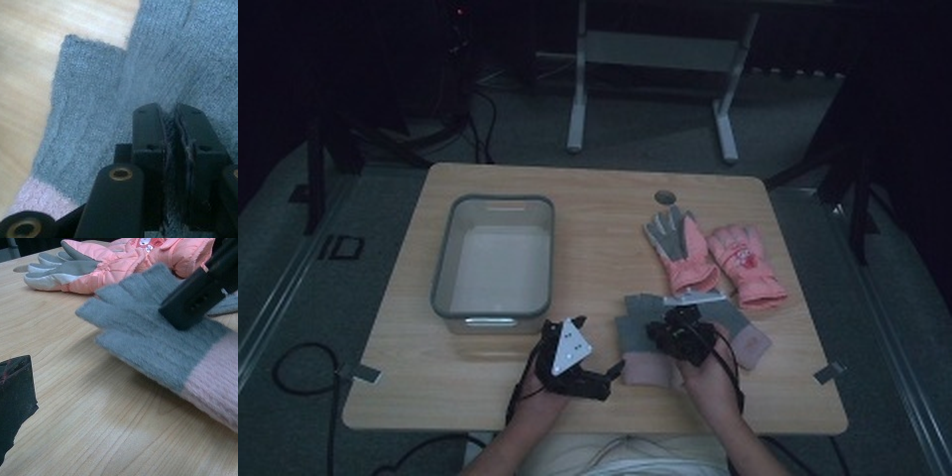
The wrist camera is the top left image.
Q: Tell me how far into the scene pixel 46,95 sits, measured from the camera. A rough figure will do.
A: 18 centimeters
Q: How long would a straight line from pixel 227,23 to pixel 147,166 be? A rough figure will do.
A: 6 centimeters
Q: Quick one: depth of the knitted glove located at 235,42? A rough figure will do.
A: 10 centimeters
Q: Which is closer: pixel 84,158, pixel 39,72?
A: pixel 84,158
